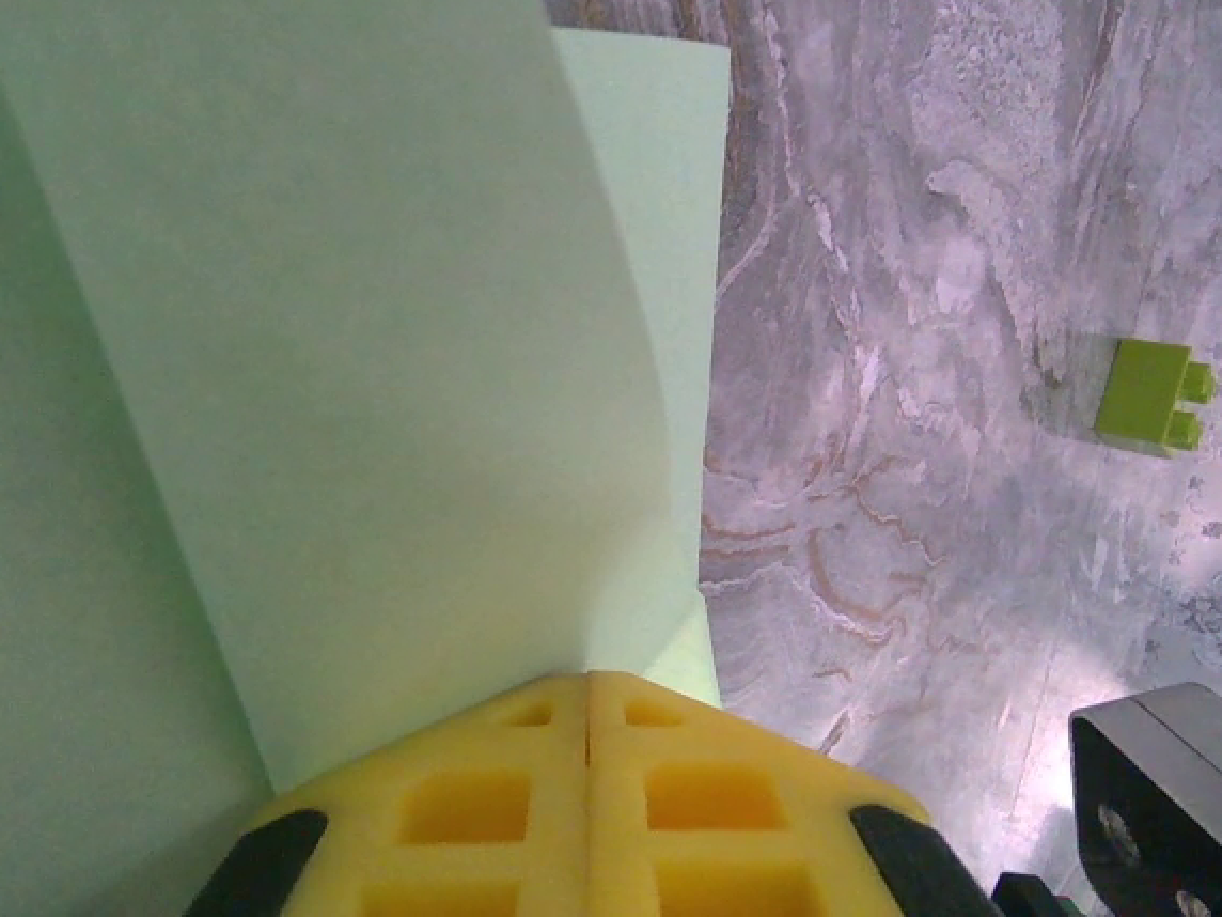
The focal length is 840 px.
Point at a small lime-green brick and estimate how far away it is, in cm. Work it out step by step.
Position in the image: (1152, 377)
Endpoints: (1144, 442), (1173, 344)
Span in the image = √((1173 - 1144)² + (442 - 344)²) = 102 px
Real span ≈ 3.2 cm
Distance = focal length · real span / span in the image = 840 · 3.2 / 102 = 26.4 cm
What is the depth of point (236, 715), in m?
0.064
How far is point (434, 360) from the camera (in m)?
0.065
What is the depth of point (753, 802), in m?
0.070
